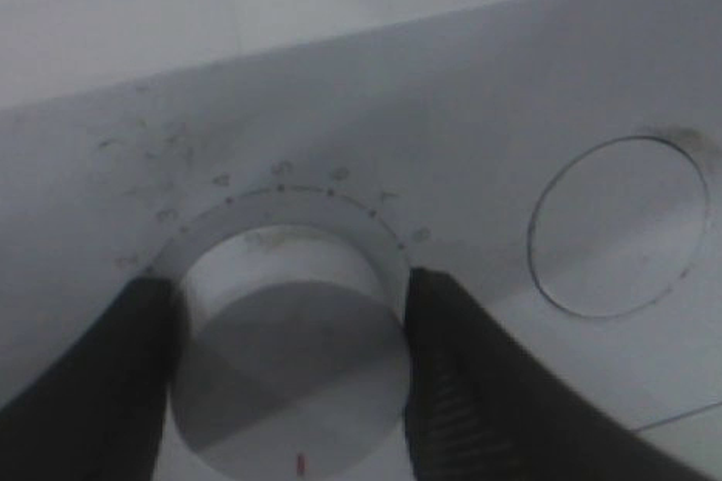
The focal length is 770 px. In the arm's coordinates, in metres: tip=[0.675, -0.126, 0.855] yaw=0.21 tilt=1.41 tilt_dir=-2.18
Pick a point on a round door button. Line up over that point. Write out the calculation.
Round door button: at (617, 229)
Going straight down, the gripper lands at: (285, 329)
Gap right in the image ~ -0.007 m, after correcting for the viewing angle (in raw pixels, the point is right of the landing spot)
Gap up in the image ~ -0.012 m, after correcting for the viewing angle (in raw pixels, the point is above the landing spot)
Image right, in the arm's axes = (cos(yaw), sin(yaw)) = (cos(0.21), sin(0.21)) = (0.978, 0.208)
Image up, in the arm's axes = (-sin(yaw), cos(yaw)) = (-0.208, 0.978)
Move = gap right * image right + gap up * image up = -0.007 * (0.978, 0.208) + (-0.012) * (-0.208, 0.978) = (-0.004, -0.013) m
Goal = tip + move = (0.675, -0.126) + (-0.004, -0.013) = (0.671, -0.139) m
Distance to move = sqrt((-0.004)**2 + (-0.013)**2) = 0.014 m
Already lined up (within 0.02 m)? 0.014 < 0.02, so yes
